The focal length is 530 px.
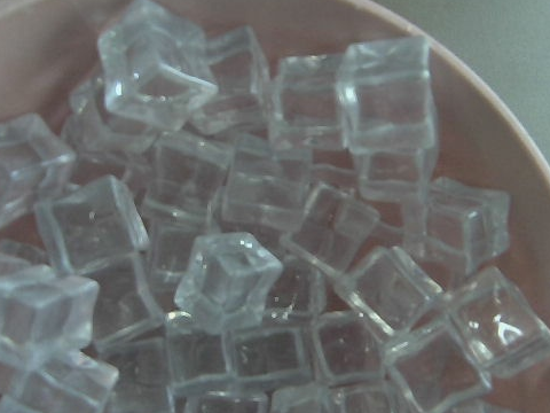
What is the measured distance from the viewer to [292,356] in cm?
17.9

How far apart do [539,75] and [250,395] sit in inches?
8.75

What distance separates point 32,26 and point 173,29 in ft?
0.122

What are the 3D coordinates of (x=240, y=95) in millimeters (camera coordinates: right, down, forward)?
(-11, -33, 158)

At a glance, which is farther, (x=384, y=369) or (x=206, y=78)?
(x=384, y=369)

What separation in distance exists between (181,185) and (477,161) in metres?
0.092

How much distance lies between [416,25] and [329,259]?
144 mm

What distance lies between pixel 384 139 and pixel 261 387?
8.9 cm

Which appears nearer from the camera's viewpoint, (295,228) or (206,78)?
(206,78)

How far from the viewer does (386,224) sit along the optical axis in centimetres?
17.7

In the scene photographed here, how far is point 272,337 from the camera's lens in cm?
17.9

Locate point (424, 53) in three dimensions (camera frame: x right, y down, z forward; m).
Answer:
(0.040, -0.041, 0.145)

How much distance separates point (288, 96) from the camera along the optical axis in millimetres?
159

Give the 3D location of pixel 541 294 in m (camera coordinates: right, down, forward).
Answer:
(0.082, 0.027, 0.169)

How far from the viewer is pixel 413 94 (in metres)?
0.148

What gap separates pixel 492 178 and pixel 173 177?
0.325ft

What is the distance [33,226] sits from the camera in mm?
159

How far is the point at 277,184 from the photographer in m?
0.169

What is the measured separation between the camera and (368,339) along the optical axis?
17.8 centimetres

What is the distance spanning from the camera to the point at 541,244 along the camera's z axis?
167mm
